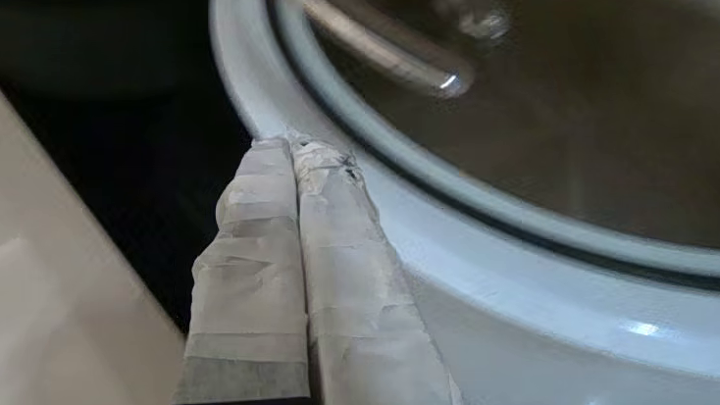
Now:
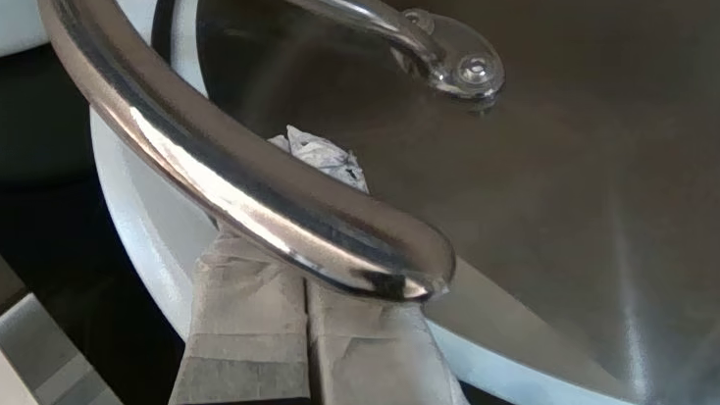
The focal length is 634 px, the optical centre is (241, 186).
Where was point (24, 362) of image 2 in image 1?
[101, 221]
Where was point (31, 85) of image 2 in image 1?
[112, 16]
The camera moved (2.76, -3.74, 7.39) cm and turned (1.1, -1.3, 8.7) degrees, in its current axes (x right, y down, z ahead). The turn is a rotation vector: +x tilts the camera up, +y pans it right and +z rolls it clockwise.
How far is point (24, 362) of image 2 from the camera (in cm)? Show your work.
In image 1: (101, 221)
Lens distortion: small
Corrected for the turn = (101, 221) rotated by (-1.1, 1.3, -8.7) degrees = (124, 253)
Parallax in y = 253 − 362 = -109 px
Pixels from centre = 253 − 186 = 67 px
Depth = (focal length × move down − pixels from centre × move ahead) / parallax = (634 × (-3.74) − 67 × 7.39) / (-109) = (-2371.16 − 495.13) / (-109) = -2866.29 / (-109) = 26.3 cm
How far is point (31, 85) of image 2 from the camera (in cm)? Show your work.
In image 1: (112, 16)
Lens distortion: small
Corrected for the turn = (112, 16) rotated by (-1.1, 1.3, -8.7) degrees = (104, 50)
Parallax in x = 104 − 31 = 73 px
Pixels from centre = 104 − 241 = -137 px
Depth = (focal length × move right − pixels from centre × move ahead) / parallax = (634 × 2.76 − (-137) × 7.39) / 73 = (1749.84 − (-1012.43)) / 73 = 2762.27 / 73 = 37.8 cm
